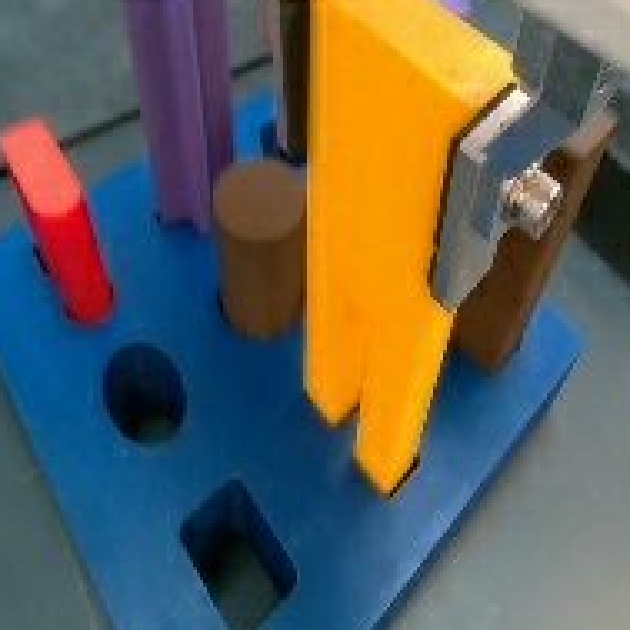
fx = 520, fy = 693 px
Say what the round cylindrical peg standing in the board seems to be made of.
The cylindrical peg seems to be made of wood or a wood-like material.
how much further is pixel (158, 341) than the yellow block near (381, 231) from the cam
approximately 10.4 cm
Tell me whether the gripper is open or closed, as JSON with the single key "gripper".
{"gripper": "closed"}
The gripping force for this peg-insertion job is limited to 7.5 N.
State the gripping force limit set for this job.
The gripping force limit for this job is 7.5 N.
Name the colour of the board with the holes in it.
Blue
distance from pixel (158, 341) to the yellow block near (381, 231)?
approximately 14.2 cm
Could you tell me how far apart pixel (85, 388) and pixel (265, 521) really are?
approximately 9.3 cm
